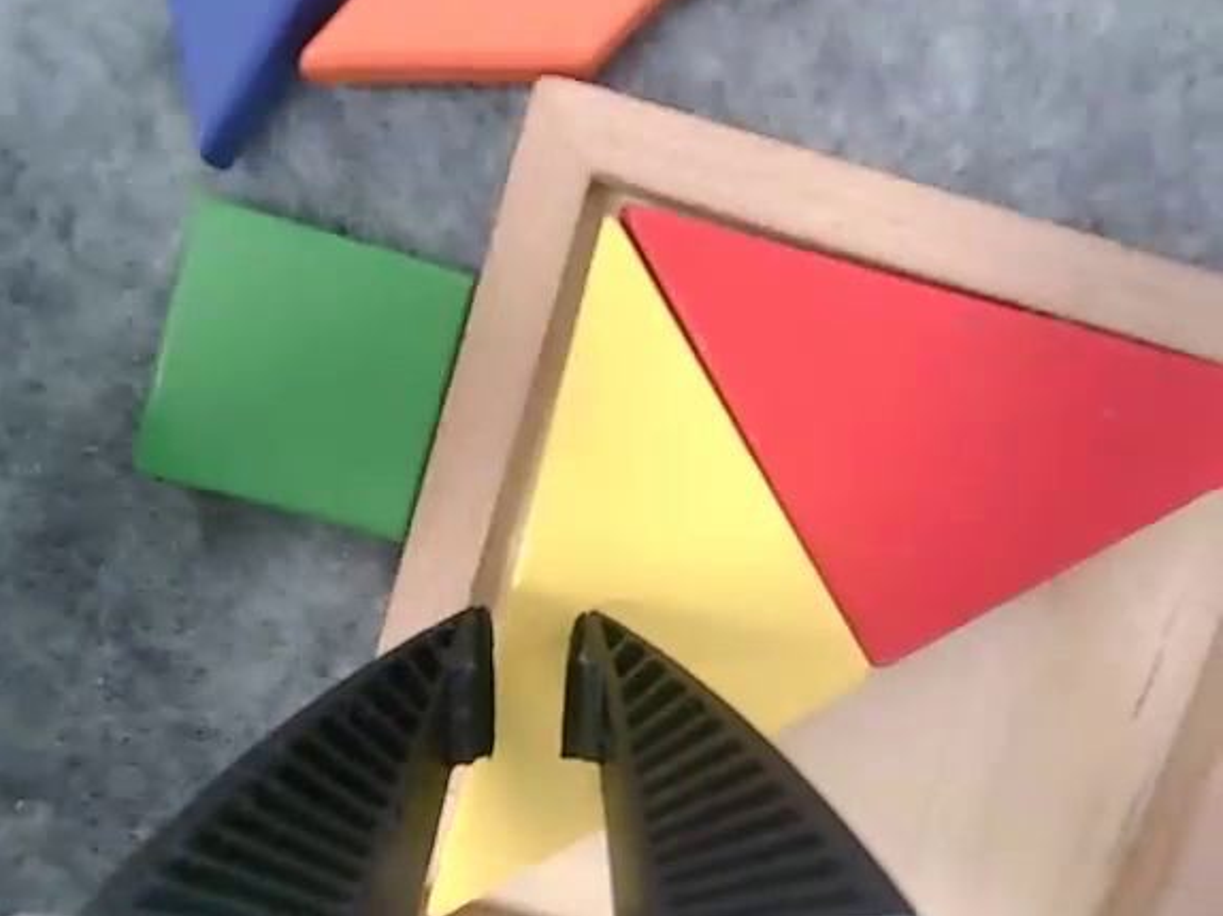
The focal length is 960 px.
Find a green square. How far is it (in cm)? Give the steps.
Position in the image: (310, 363)
Edge pixels: (163, 330), (439, 409)
Span in pixels = √((439 − 163)² + (409 − 330)²) = 287 px
Real span ≈ 3.5 cm
Depth = focal length × real span / span in pixels = 960 × 3.5 / 287 = 11.7 cm
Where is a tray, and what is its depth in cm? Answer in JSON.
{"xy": [495, 386], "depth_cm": 12.2}
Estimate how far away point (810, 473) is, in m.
0.123
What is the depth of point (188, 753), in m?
0.138
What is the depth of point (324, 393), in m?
0.122
